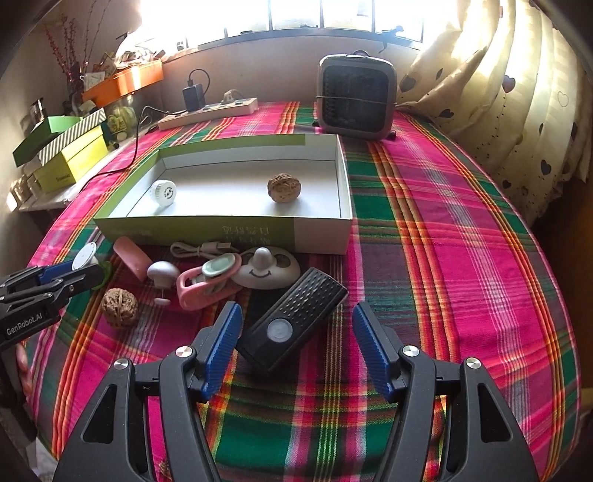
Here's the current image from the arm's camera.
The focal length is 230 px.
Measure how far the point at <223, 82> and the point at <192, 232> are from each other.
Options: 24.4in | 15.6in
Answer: 24.4in
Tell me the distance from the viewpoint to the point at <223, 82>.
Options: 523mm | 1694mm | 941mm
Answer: 523mm
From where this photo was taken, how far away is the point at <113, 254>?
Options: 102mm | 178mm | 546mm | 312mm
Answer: 178mm
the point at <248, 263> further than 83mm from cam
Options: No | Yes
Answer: Yes
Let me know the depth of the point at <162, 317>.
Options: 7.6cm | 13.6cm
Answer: 13.6cm
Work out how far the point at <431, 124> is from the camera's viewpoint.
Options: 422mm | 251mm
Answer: 422mm
